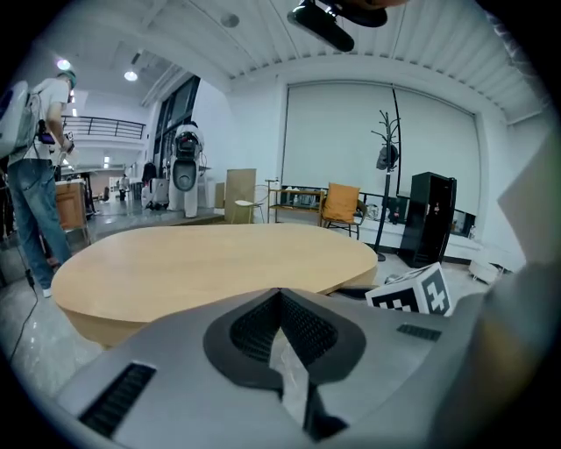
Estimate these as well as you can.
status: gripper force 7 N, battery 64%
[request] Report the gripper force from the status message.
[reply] The gripper force is 7 N.
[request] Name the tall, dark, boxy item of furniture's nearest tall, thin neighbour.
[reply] the black coat stand
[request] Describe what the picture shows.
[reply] A fisheye view over a gripper shows a rounded wooden table in a bright, white-walled room, with a person in jeans on the left and a coat stand, an orange chair and a black cabinet in the background.
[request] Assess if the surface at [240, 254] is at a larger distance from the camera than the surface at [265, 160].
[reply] no
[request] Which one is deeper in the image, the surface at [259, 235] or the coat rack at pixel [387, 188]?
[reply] the coat rack at pixel [387, 188]
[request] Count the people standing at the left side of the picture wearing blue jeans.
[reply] There is one person in blue jeans.
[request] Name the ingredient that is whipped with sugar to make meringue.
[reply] egg whites
